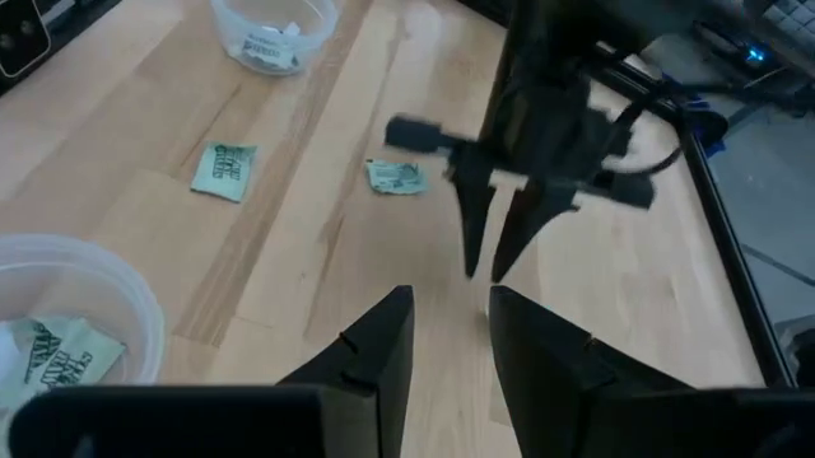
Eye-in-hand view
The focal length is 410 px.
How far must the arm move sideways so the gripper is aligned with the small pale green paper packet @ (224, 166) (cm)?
14.6 cm left
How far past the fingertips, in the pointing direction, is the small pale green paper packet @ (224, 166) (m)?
Around 0.202 m
